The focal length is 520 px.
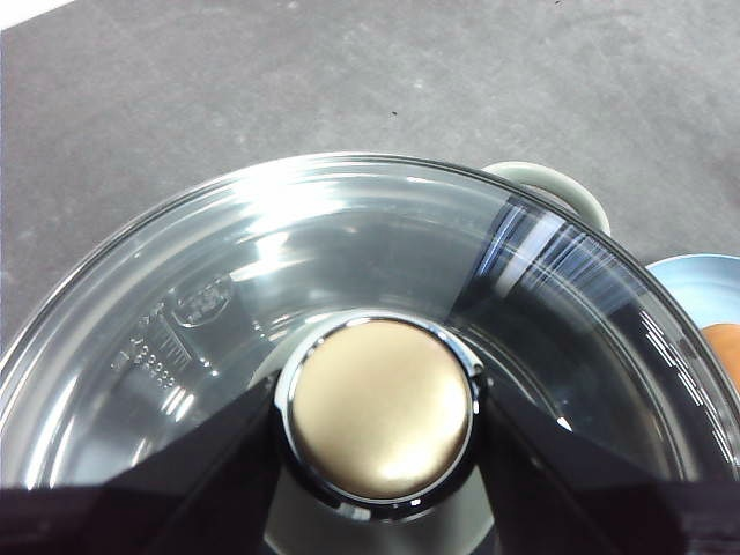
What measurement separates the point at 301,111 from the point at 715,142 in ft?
1.096

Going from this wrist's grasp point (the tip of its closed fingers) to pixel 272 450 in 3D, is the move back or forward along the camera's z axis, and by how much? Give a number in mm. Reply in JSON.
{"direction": "back", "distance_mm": 23}

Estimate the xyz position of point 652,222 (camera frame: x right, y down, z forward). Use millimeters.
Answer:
(200, -41, 385)

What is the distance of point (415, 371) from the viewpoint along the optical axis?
109mm

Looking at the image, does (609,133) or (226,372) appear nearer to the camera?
(226,372)

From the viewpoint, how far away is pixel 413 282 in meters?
0.189

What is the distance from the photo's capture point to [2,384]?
14.1 cm

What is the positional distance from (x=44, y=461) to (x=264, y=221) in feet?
0.307

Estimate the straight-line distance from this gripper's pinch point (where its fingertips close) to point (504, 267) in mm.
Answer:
72

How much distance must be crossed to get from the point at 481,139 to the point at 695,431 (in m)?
0.303

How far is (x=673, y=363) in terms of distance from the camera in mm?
160

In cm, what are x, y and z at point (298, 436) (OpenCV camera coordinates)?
(-1.6, 3.1, 10.2)

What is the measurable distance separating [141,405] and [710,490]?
157 millimetres

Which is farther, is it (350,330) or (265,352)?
(265,352)

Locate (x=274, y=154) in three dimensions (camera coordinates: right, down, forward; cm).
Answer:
(-7.8, -9.3, 39.3)

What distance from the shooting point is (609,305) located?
0.169 metres

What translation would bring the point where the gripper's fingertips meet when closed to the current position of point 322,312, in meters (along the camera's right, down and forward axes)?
(-0.020, -0.014, 0.057)

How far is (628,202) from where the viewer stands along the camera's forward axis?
392 mm

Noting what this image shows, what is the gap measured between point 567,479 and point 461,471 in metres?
0.028

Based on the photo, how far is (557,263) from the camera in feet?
0.574

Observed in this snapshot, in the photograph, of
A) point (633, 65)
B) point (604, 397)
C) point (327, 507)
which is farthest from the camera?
point (633, 65)

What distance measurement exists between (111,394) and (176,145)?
0.907ft

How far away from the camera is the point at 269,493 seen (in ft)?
0.360

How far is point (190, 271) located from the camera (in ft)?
0.560

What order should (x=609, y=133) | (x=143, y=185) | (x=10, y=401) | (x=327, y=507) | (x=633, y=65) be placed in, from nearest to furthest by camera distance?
(x=327, y=507) < (x=10, y=401) < (x=143, y=185) < (x=609, y=133) < (x=633, y=65)

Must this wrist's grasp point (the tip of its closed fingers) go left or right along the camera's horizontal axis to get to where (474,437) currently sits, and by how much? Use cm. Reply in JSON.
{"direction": "right", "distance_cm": 2.0}

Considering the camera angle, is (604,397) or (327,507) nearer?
(327,507)
